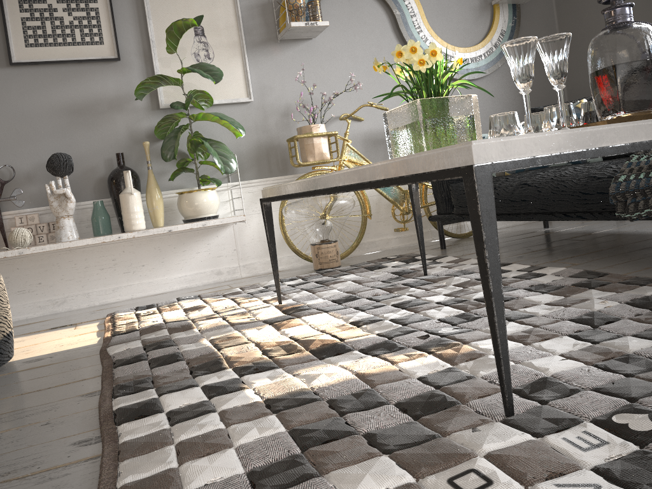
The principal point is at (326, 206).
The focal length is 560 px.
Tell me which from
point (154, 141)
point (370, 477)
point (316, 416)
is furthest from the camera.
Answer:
point (154, 141)

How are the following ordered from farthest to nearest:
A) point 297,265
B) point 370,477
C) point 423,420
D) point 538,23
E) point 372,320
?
point 538,23 → point 297,265 → point 372,320 → point 423,420 → point 370,477

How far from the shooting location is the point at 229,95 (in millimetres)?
3535

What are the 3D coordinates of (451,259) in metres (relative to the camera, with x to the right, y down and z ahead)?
(0.65, 0.27, 2.89)

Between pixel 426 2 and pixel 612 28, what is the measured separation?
119 inches

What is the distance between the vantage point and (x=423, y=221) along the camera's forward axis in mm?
4036

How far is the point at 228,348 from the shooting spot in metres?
1.71

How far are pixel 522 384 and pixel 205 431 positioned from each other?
2.09 ft

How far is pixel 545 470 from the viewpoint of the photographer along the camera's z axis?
0.79m

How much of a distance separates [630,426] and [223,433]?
0.71m

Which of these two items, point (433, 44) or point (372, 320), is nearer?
point (433, 44)

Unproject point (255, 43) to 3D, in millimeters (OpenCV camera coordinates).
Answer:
(-453, -1046, 3628)

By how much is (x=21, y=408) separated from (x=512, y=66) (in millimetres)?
1520

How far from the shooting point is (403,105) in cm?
168

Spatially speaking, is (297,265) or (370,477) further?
(297,265)

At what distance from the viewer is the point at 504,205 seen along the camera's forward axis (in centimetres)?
279

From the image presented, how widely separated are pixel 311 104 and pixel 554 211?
1804 mm

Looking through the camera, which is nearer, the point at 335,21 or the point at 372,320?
the point at 372,320

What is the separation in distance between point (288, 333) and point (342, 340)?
10.0 inches

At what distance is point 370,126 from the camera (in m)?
3.91

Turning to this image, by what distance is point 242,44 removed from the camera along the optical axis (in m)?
3.57

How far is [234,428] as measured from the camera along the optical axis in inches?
43.0

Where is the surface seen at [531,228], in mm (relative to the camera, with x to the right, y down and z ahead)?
(1436, 156, 3939)
